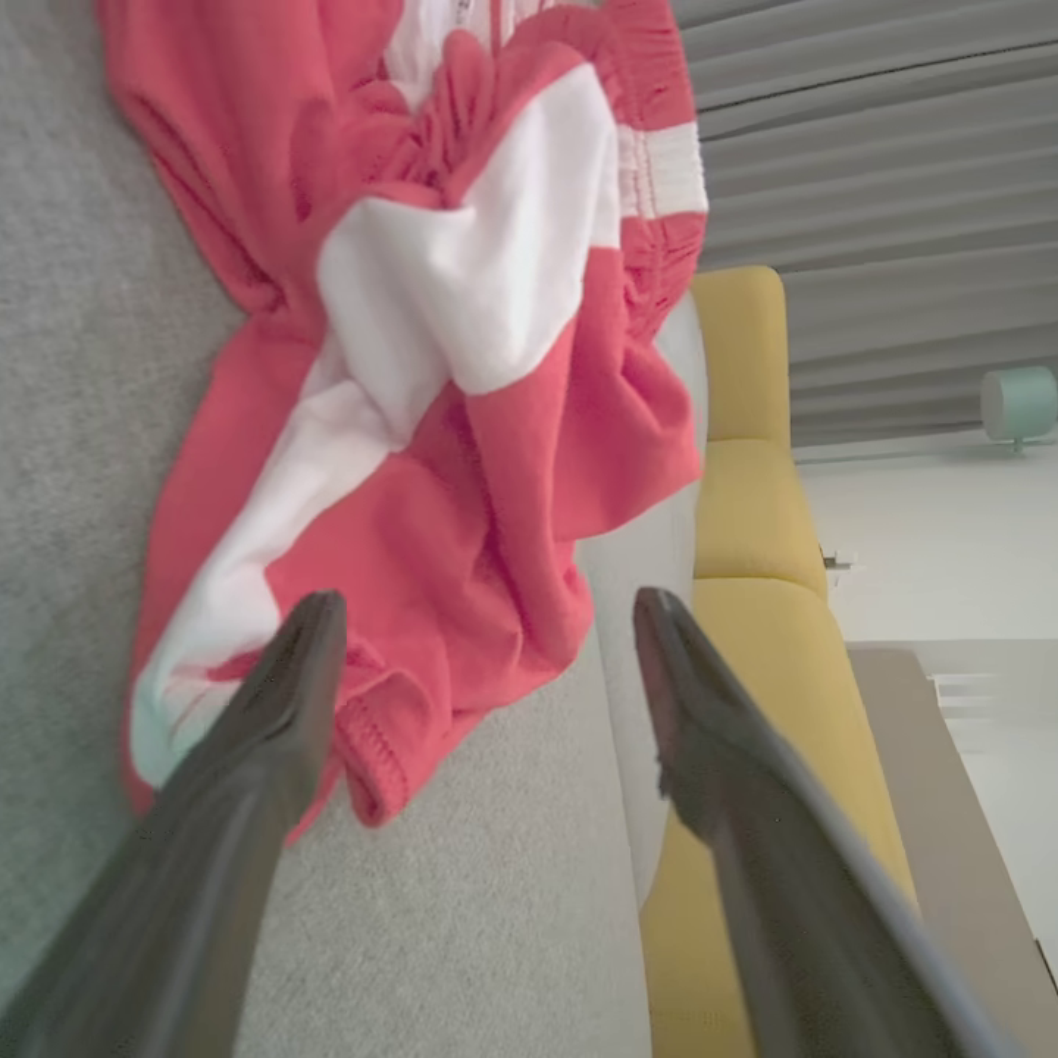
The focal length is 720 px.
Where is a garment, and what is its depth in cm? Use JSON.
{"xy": [425, 156], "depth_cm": 15.2}
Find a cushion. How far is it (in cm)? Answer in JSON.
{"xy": [758, 541], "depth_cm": 189.5}
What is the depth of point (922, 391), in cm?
342.5
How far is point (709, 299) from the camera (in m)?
2.70
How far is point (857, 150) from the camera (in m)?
3.09
